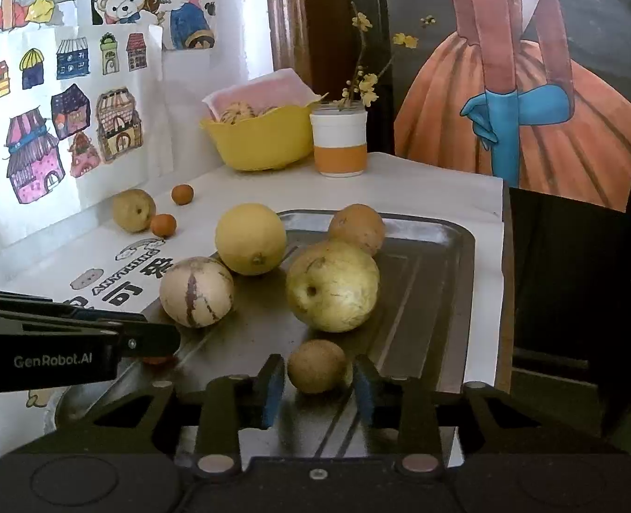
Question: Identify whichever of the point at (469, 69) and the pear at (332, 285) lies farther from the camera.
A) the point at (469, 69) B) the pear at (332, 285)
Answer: A

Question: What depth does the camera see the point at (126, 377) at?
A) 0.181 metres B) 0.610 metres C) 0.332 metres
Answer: A

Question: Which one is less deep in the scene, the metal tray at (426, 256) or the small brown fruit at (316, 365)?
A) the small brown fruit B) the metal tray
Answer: A

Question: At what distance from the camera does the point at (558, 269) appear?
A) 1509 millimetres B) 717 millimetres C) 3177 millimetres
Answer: B

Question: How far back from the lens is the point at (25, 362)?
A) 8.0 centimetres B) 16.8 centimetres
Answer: A

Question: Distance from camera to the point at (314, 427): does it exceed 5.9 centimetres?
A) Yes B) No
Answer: A

